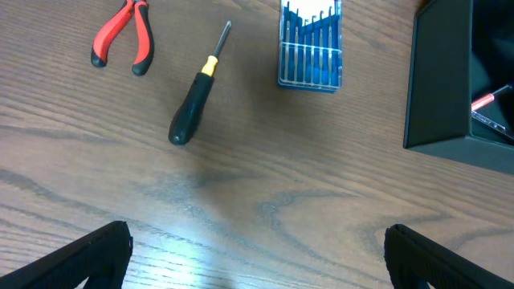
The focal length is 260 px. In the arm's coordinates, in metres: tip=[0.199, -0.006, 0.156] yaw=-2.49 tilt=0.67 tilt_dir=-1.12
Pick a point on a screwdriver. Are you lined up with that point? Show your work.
Screwdriver: pixel (186, 120)
Going straight down, the gripper lands at: (231, 211)
Error right in the image: about -0.047 m
Error up in the image: about 0.087 m
Image right, in the arm's axes = (cos(yaw), sin(yaw)) = (cos(-2.49), sin(-2.49)) = (-0.795, -0.606)
Image up, in the arm's axes = (-sin(yaw), cos(yaw)) = (0.606, -0.795)
Move = error right * image right + error up * image up = -0.047 * (-0.795, -0.606) + 0.087 * (0.606, -0.795) = (0.090, -0.041) m
New position = tip + move = (0.199, -0.006) + (0.090, -0.041) = (0.289, -0.047) m
Distance to move = sqrt(0.090^2 + (-0.041)^2) = 0.099 m
Lined up (within 0.02 m)? 0.099 >= 0.02, so no
